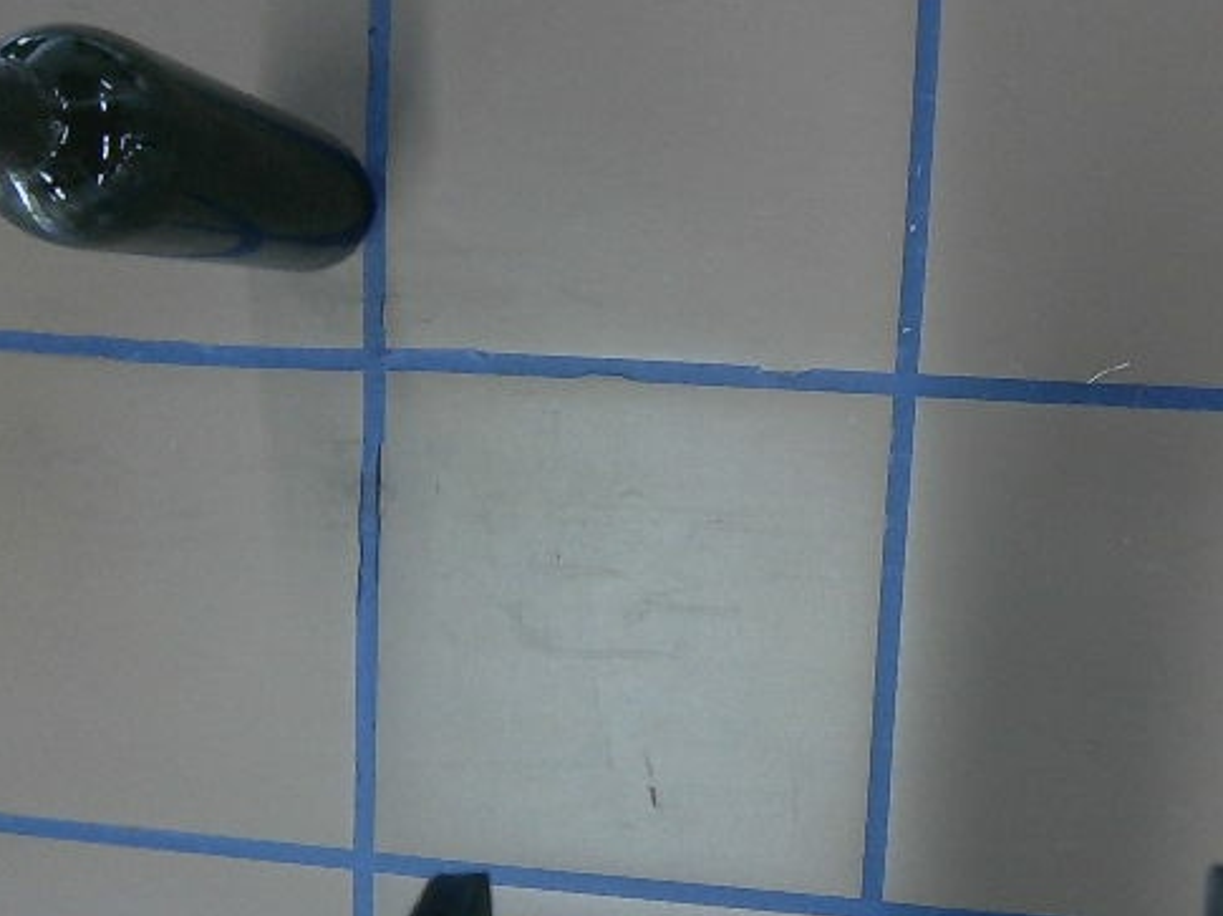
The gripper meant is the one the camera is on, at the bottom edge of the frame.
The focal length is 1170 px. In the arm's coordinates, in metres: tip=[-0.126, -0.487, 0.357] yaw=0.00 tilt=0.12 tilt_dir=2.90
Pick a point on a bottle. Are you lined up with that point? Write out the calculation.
Bottle: at (107, 147)
Where the gripper would land: (872, 545)
Error right in the picture ≈ -0.233 m
Error up in the picture ≈ 0.147 m
Picture right, in the arm's axes = (cos(yaw), sin(yaw)) = (cos(0.00), sin(0.00)) = (1.000, 0.000)
Picture up, in the arm's axes = (-sin(yaw), cos(yaw)) = (0.000, 1.000)
Move = error right × picture right + error up × picture up = -0.233 × (1.000, 0.000) + 0.147 × (0.000, 1.000) = (-0.233, 0.147) m
Goal = tip + move = (-0.126, -0.487) + (-0.233, 0.147) = (-0.359, -0.340) m
Distance to move = √((-0.233)² + 0.147²) = 0.275 m
Lined up (within 0.02 m)? 0.275 ≥ 0.02, so no
